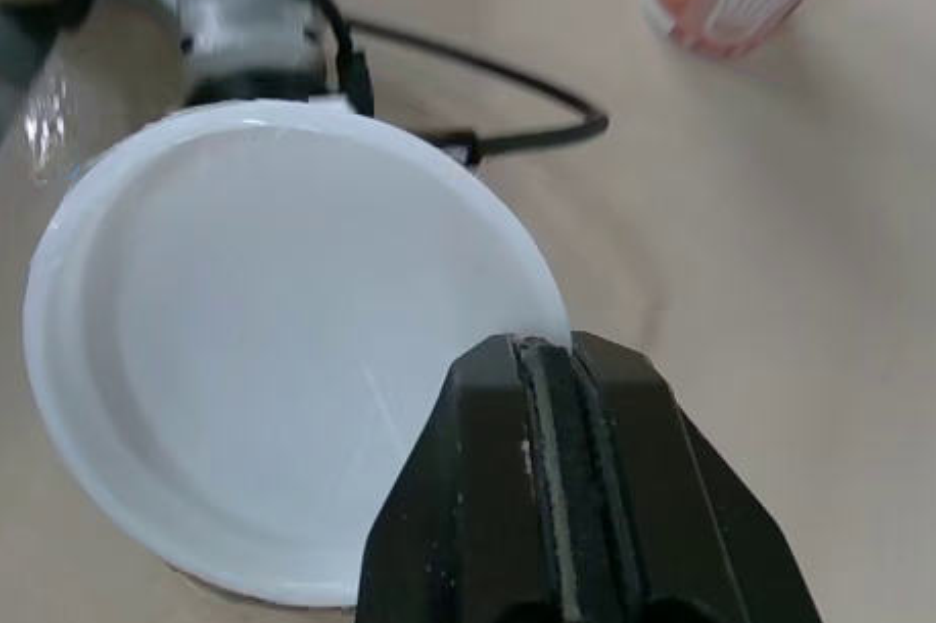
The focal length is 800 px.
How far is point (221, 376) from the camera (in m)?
0.107
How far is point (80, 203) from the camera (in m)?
0.098
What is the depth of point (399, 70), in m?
0.298
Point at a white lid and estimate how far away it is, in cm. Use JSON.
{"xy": [260, 286], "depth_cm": 10.6}
